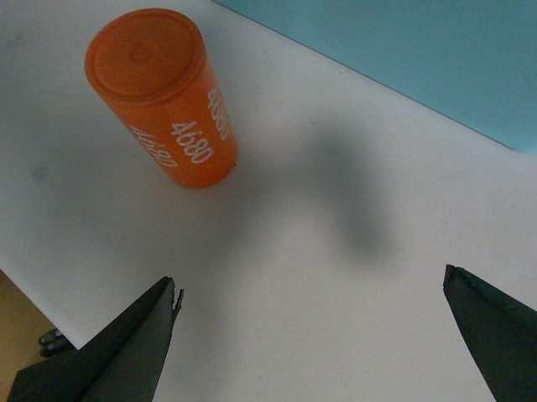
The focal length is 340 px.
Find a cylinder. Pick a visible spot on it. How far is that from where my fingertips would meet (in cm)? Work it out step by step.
Where the fingertips would meet: pixel (295, 279), depth ≈ 10.0 cm
Cylinder: pixel (163, 96), depth ≈ 11.9 cm
Forward = object depth - fingertip depth = 11.9 - 10.0 = 1.9 cm
Right of the fingertips ≈ -4.6 cm
Down from the fingertips ≈ -6.1 cm
Total distance = sqrt(forward^2 + right^2 + down^2) = sqrt(1.9^2 + (-4.6)^2 + (-6.1)^2) = 7.9 cm
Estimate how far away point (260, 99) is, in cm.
21.0
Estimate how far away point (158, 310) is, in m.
0.087
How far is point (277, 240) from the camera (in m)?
0.179
